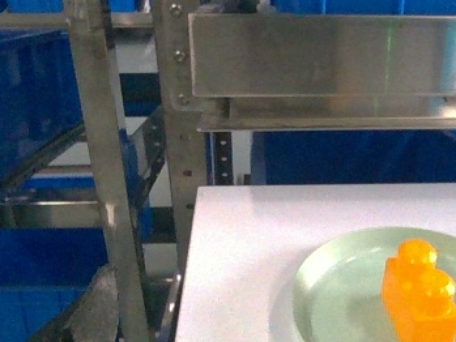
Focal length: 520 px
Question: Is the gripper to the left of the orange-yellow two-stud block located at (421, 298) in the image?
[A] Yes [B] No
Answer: A

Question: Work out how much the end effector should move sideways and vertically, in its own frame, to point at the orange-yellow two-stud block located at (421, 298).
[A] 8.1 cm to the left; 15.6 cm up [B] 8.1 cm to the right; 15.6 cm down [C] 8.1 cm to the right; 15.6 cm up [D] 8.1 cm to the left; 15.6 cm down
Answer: B

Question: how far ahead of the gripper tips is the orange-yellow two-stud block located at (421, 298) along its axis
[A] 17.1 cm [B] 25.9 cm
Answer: A

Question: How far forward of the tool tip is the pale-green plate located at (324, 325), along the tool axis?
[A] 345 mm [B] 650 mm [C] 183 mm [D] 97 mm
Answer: C

